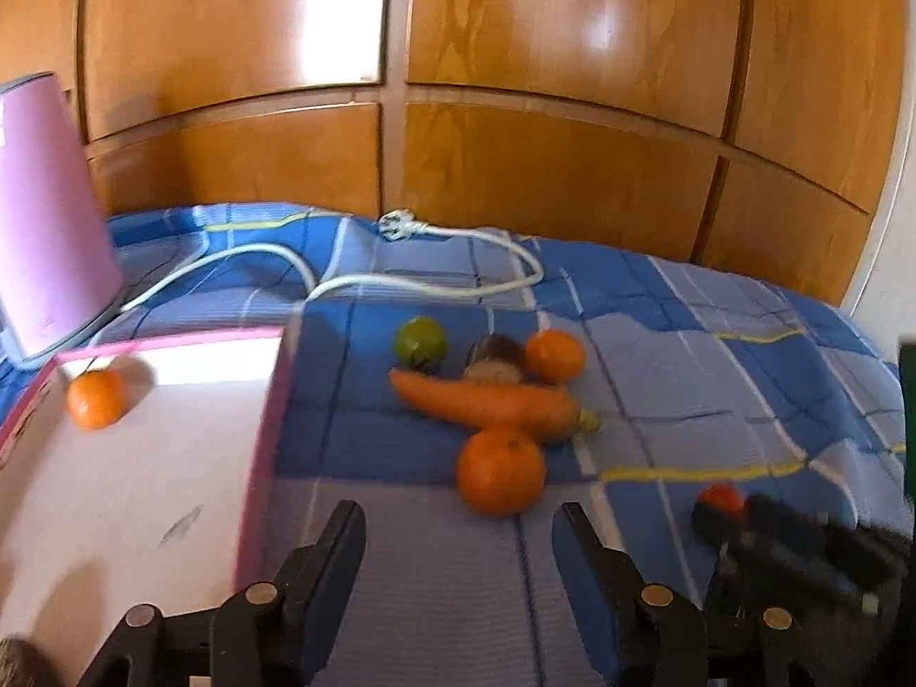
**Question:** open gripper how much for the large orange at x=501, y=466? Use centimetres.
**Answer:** 3.9 centimetres or so.

